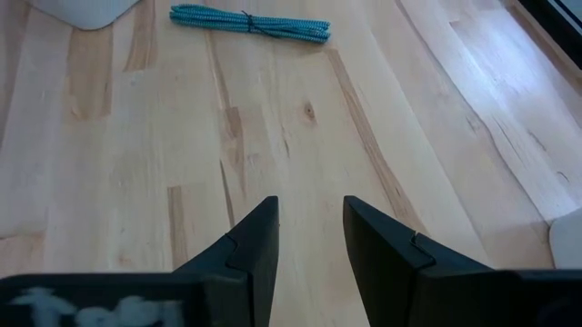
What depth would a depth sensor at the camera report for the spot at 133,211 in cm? roughly 22.2cm
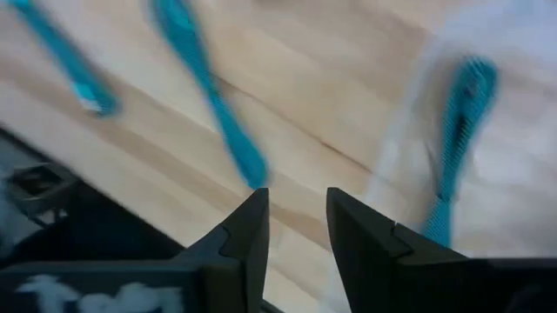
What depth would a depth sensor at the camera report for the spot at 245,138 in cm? roughly 22.9cm
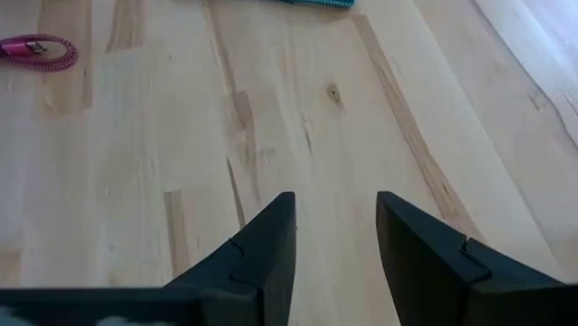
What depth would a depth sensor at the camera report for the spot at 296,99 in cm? roughly 26.7cm
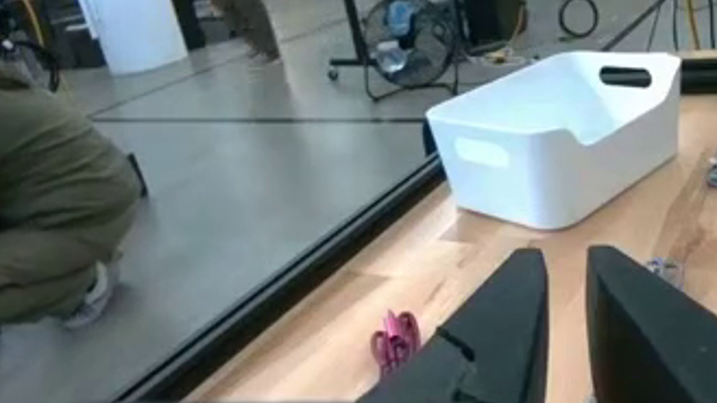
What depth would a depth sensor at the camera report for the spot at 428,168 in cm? roughly 52.9cm
